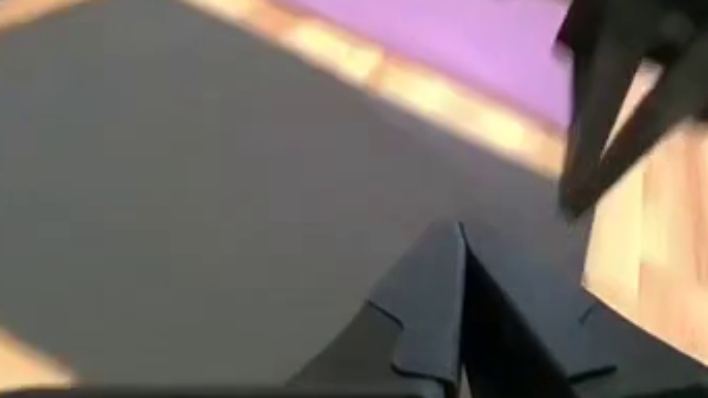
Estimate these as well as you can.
<question>I need the depth offset of the spot at (208, 191) relative to the spot at (508, 390), please. A rough figure will do. Don't use digits.</question>
<answer>Twenty-one centimetres</answer>
<question>Camera distance of the spot at (522, 307)? A rough figure will do. Don't use digits.</question>
<answer>Seven centimetres</answer>
<question>What's the extra depth of the spot at (516, 139) beyond the spot at (259, 351)? A rough figure will do. Don't use digits.</question>
<answer>Fourteen centimetres</answer>
<question>Find the depth of the spot at (160, 276). A rough figure will do. Don't use digits.</question>
<answer>Twenty-five centimetres</answer>
<question>What depth would a depth sensor at the camera report for the spot at (226, 32)? A rough figure will do. Don't use digits.</question>
<answer>Thirty-nine centimetres</answer>
<question>I want to know how far the spot at (208, 191) is from the spot at (259, 351). A rough figure will do. Don't use digits.</question>
<answer>Eight centimetres</answer>
<question>Could you work out the distance between the spot at (160, 276) and the spot at (508, 390)? A rough figure will do. Don't use digits.</question>
<answer>Nineteen centimetres</answer>
